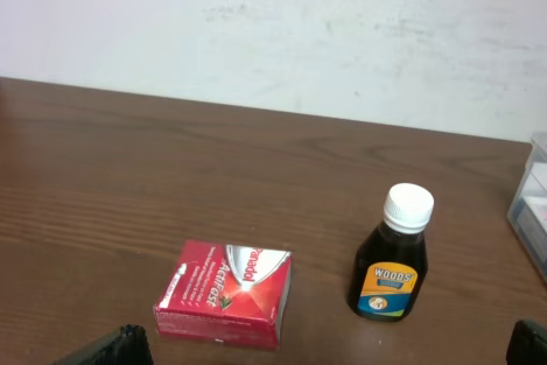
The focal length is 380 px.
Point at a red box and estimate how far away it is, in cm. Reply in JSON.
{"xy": [222, 301], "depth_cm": 26.1}
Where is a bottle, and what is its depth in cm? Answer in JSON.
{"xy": [391, 266], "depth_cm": 26.2}
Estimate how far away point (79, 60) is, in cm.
58.3
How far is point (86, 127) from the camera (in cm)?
50.5
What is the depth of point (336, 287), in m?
0.324
